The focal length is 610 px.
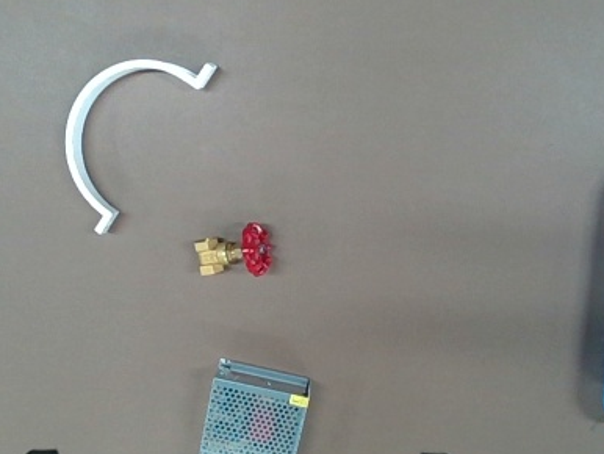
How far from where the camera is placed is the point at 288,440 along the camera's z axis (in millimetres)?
614

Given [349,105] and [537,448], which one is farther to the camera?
[537,448]

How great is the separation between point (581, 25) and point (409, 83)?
167mm

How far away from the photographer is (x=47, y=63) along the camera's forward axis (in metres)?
0.597

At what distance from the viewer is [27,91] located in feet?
1.974

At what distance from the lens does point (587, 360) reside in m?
0.632

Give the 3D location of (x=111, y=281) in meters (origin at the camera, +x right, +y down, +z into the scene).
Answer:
(-0.200, 0.057, 0.629)

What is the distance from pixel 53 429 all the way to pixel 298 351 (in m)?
0.290

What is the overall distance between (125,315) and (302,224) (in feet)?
0.693

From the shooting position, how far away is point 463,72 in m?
0.593

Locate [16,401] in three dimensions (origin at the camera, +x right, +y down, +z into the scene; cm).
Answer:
(-31.8, 19.4, 65.0)

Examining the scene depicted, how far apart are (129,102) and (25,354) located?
11.63 inches

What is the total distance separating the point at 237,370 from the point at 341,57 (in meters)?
0.333

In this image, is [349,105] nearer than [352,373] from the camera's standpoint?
Yes

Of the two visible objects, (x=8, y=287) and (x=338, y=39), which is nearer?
(x=338, y=39)

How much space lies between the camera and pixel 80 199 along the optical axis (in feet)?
2.023

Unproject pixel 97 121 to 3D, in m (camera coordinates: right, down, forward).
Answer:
(-0.205, -0.105, 0.605)

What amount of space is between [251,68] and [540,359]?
418 millimetres

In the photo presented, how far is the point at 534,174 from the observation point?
1.987ft

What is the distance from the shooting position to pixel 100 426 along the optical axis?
0.653m

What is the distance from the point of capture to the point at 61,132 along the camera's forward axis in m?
0.607
